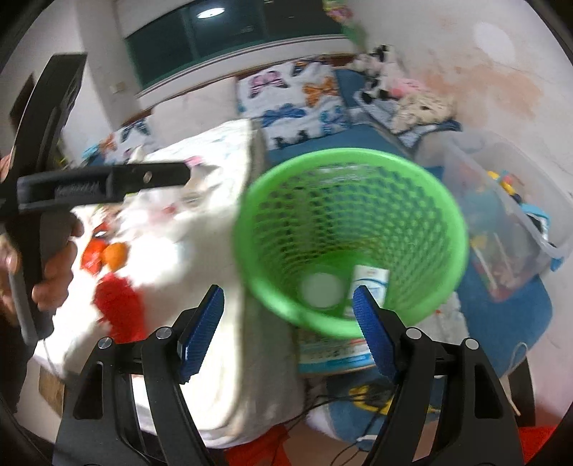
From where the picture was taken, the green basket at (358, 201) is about 36cm away.
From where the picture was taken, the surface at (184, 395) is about 13cm away.
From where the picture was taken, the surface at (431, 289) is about 19cm away.
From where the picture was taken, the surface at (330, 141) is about 106cm away.
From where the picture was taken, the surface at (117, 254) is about 25cm away.
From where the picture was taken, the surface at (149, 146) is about 113cm away.
